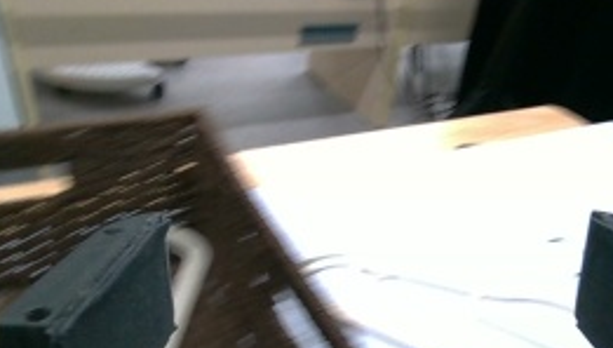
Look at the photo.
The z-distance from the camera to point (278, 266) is 25cm.
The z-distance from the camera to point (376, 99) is 192cm.
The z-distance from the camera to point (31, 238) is 34cm.
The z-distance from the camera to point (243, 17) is 152cm.
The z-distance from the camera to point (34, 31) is 130cm.
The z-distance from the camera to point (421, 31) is 182cm.
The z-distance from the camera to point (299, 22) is 160cm.
